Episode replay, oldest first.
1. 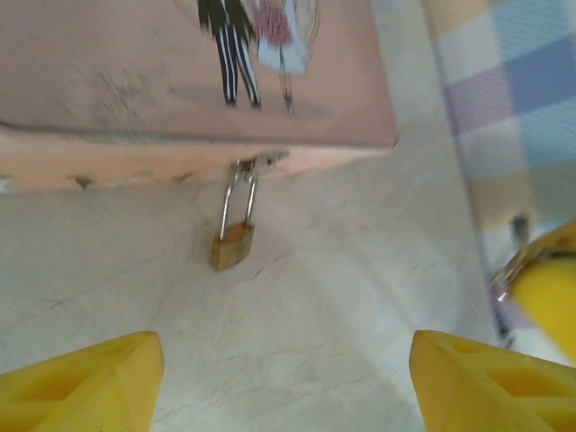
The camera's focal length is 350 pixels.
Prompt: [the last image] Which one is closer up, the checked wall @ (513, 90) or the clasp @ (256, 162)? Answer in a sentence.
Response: Of the two, the checked wall @ (513, 90) and the clasp @ (256, 162), the one nearest the camera is the clasp.

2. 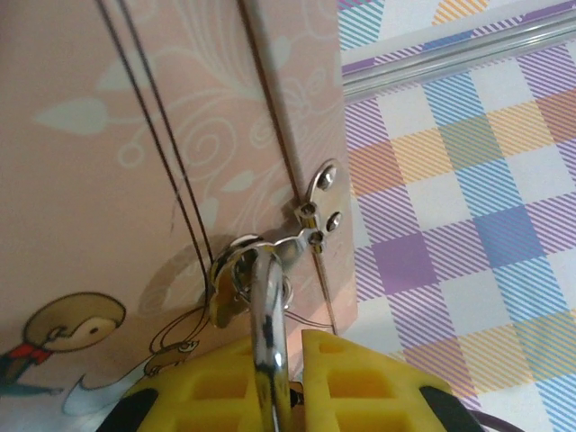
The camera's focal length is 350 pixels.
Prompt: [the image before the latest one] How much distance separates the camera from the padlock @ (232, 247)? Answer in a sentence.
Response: By my estimate, the padlock @ (232, 247) is 22.5cm from the camera.

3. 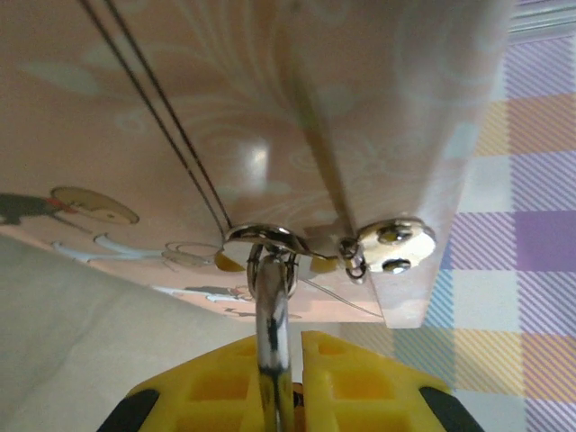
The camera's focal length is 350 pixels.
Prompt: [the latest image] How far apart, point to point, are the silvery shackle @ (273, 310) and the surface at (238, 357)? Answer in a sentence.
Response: Measured in 3D, the distance from the silvery shackle @ (273, 310) to the surface at (238, 357) is 2.3cm.

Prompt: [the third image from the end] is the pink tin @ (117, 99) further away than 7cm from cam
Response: yes

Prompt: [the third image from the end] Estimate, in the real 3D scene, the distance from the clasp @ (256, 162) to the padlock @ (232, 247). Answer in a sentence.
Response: Taking depth into account, the clasp @ (256, 162) and the padlock @ (232, 247) are 6.2cm apart.

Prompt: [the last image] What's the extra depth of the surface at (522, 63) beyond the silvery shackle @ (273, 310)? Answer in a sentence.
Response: Subtracting the depth of the silvery shackle @ (273, 310) from that of the surface at (522, 63) gives 49.1cm.

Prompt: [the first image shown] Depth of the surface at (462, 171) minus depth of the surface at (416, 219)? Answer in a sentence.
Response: Along the optical axis, the surface at (462, 171) is offset behind the surface at (416, 219) by 13.1cm.

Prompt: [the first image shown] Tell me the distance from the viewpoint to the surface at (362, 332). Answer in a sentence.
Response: In camera coordinates, the surface at (362, 332) has a depth of 33.4cm.

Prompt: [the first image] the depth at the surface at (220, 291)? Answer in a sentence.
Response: Relative to the camera, the surface at (220, 291) sits at a depth of 23.9cm.

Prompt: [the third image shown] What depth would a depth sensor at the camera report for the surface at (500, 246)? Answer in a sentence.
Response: Relative to the camera, the surface at (500, 246) sits at a depth of 52.7cm.

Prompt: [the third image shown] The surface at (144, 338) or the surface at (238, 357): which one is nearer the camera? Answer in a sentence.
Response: Between the surface at (238, 357) and the surface at (144, 338), the nearer to the camera turns out to be the surface at (238, 357).

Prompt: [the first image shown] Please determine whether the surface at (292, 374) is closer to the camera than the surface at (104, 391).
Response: no

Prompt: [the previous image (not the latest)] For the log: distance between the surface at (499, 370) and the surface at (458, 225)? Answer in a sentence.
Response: The distance from the surface at (499, 370) to the surface at (458, 225) is 23.3cm.

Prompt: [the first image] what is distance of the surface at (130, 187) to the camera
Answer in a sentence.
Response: The camera is separated from the surface at (130, 187) by 20.8cm.

